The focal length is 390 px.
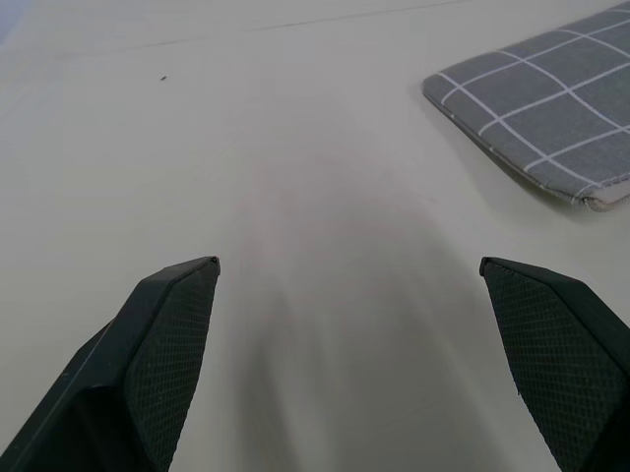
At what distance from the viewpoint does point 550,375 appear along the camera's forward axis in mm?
71

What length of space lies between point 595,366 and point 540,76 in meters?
0.193

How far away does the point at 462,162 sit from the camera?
0.182 m

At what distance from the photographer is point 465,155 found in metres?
0.185

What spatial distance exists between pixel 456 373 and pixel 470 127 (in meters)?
0.124

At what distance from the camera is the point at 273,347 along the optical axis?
0.130 metres

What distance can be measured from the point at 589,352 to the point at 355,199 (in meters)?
0.117

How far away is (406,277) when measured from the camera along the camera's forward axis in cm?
14.4

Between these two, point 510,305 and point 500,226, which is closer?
point 510,305

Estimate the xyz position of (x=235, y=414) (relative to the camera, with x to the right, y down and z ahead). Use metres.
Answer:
(-0.024, 0.053, 0.117)

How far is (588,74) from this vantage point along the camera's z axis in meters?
0.200

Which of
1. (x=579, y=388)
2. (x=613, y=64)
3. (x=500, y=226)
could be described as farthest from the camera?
(x=613, y=64)

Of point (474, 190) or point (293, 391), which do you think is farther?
point (474, 190)

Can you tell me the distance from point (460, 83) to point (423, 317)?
5.49 inches

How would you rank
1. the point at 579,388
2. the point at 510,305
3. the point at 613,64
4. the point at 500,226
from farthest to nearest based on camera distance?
the point at 613,64, the point at 500,226, the point at 510,305, the point at 579,388

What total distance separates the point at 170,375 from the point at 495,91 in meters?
0.202

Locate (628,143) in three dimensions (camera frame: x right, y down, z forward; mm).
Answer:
(136, -42, 166)

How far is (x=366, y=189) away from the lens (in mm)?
173

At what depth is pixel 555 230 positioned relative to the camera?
0.504ft

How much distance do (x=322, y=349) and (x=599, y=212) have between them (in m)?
0.128

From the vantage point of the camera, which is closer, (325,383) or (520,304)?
(520,304)

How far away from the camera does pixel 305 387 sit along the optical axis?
4.80 inches

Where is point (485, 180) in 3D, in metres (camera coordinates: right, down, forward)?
(0.077, -0.026, 0.175)
